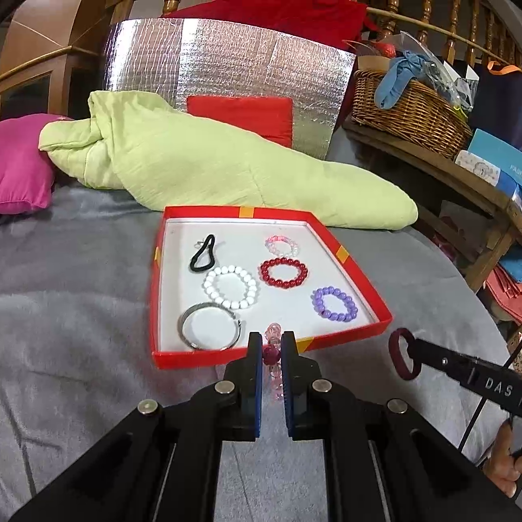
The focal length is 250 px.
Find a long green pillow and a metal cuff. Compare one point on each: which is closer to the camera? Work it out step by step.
Long green pillow: at (143, 147), depth ≈ 33.3 cm
Metal cuff: at (192, 308), depth ≈ 25.5 cm
Comparison: 25.5 < 33.3
Closer: metal cuff
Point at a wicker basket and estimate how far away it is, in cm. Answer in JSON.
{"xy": [420, 117], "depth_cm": 54.5}
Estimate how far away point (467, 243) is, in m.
0.627
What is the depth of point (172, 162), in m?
0.360
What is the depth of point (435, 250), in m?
0.545
